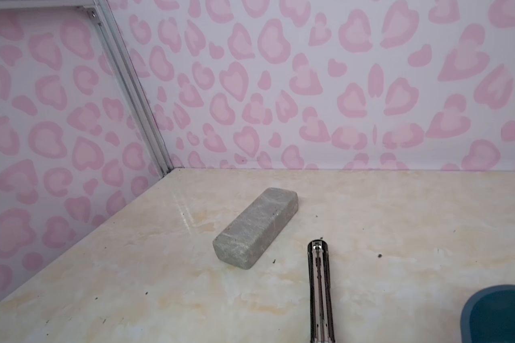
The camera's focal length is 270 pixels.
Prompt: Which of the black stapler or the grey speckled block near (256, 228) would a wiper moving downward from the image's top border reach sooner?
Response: The grey speckled block.

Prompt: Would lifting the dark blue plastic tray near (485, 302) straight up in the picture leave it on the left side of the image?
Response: No.

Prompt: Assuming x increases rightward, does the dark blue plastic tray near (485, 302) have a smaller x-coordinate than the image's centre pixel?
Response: No.

